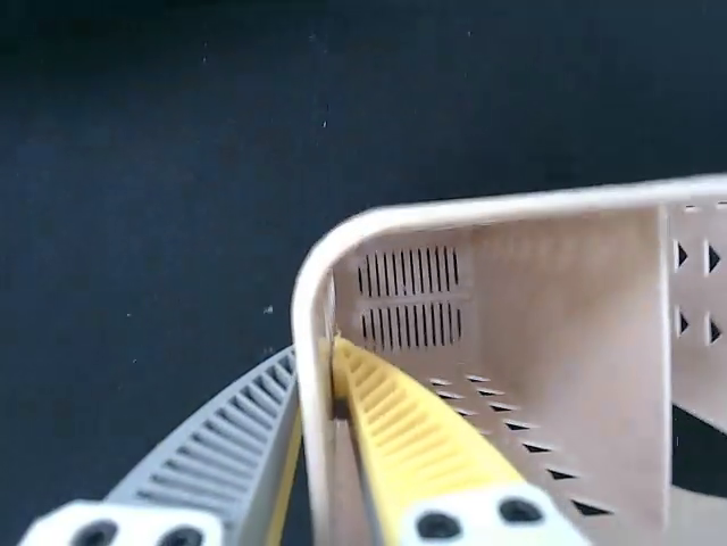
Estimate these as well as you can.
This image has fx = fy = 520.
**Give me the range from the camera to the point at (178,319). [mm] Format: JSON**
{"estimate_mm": 242}

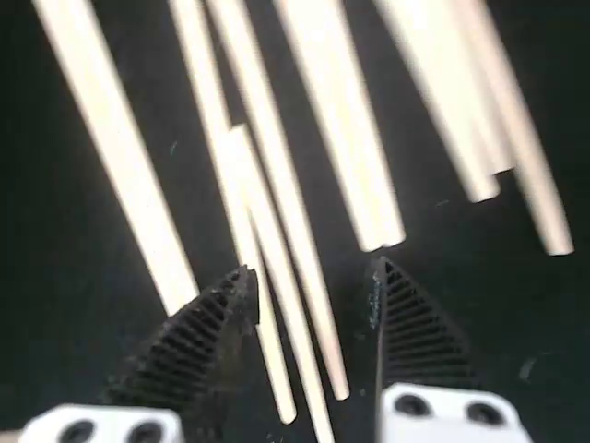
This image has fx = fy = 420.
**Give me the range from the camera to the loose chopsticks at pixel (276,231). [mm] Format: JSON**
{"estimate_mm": 139}

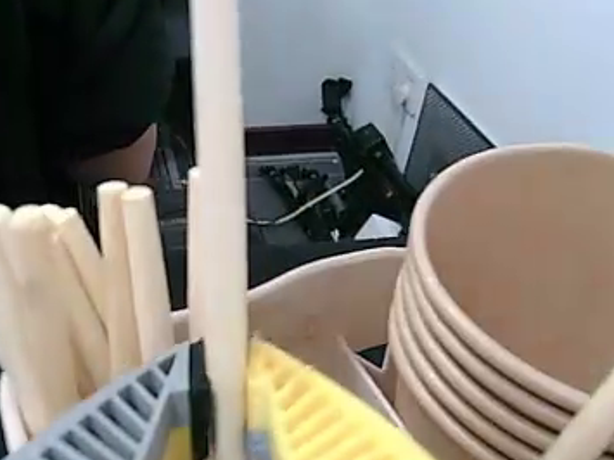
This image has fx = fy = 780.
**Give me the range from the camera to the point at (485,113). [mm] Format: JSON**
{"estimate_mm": 1310}

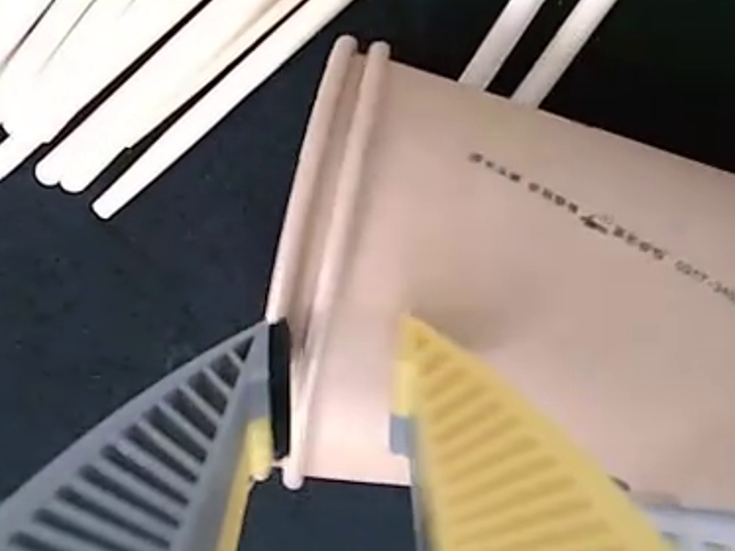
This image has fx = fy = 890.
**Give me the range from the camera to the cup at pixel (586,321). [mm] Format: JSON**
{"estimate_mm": 135}

